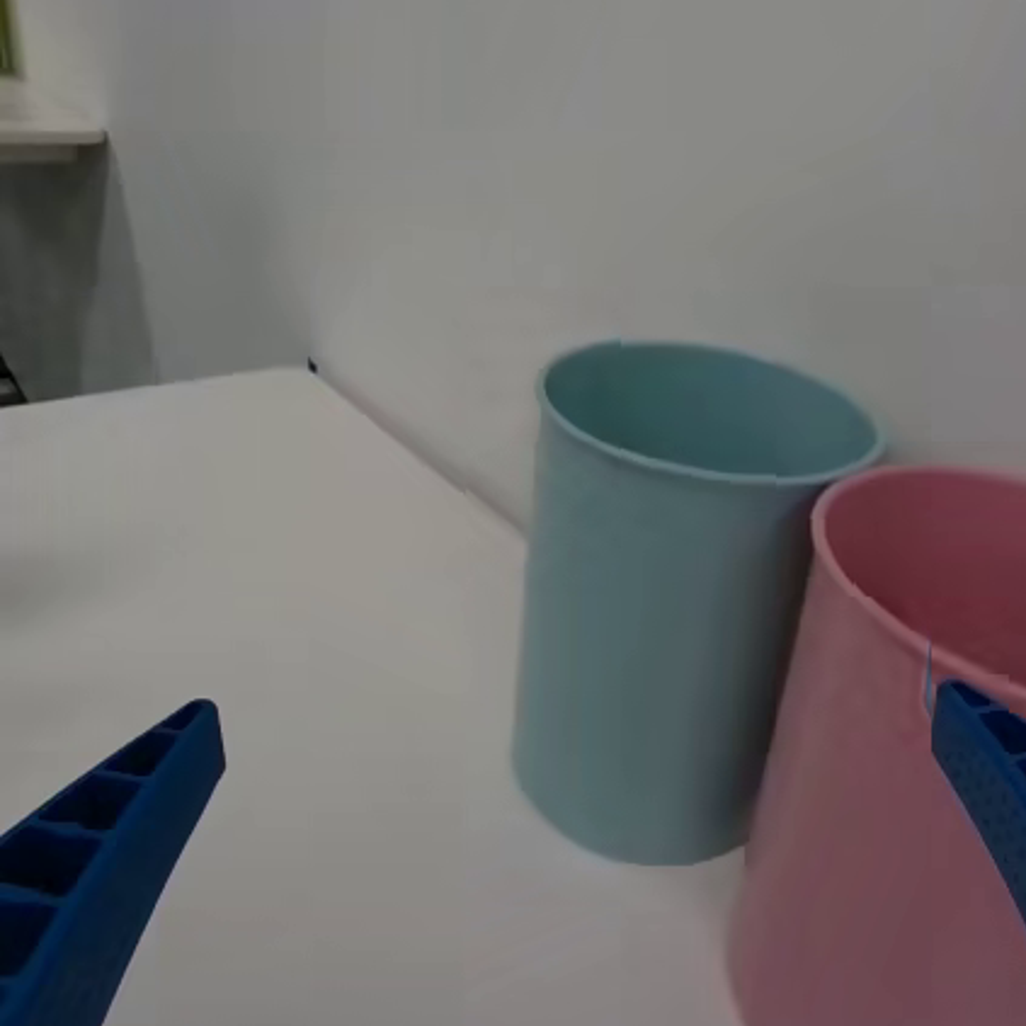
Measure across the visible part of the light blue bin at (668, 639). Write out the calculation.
True span ≈ 26.6 cm
Edge pixels: (563, 832), (734, 352)
Span in the image = sqrt((734 - 563)^2 + (832 - 352)^2) = 510 px
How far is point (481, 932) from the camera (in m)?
0.430
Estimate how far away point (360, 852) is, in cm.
46.2
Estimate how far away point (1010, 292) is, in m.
0.418
